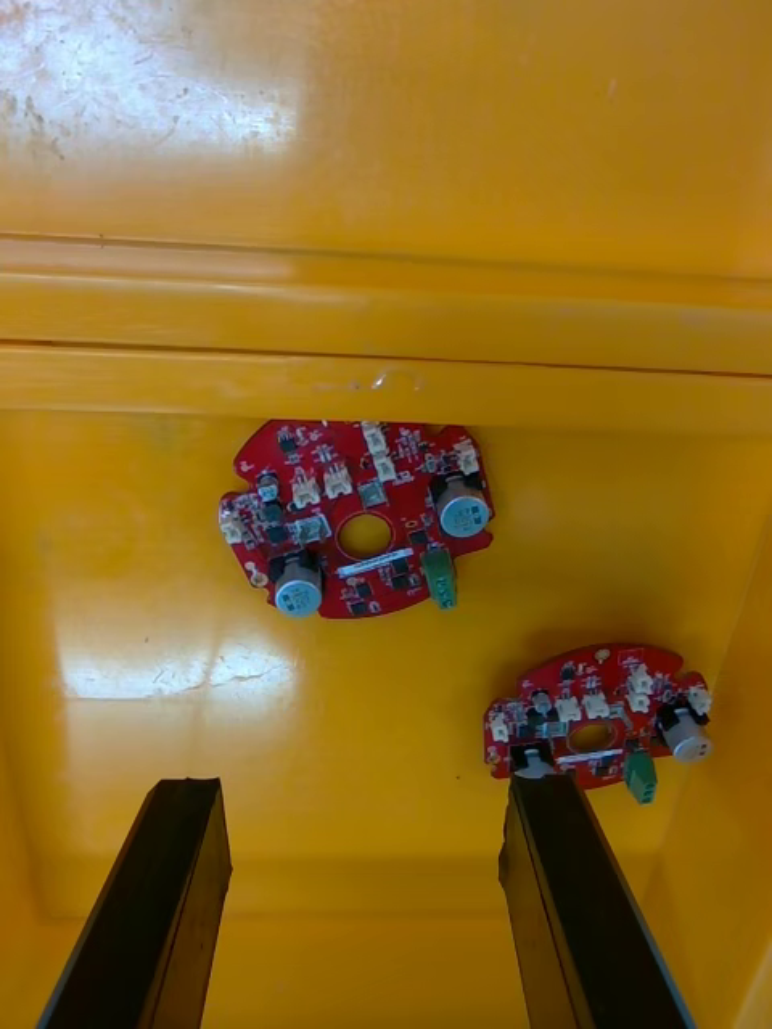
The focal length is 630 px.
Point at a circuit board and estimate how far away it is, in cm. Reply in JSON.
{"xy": [301, 491], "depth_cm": 21.0}
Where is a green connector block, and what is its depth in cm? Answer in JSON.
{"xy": [639, 769], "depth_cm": 26.9}
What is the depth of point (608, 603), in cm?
24.8
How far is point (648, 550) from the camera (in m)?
0.240
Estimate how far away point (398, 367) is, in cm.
14.5
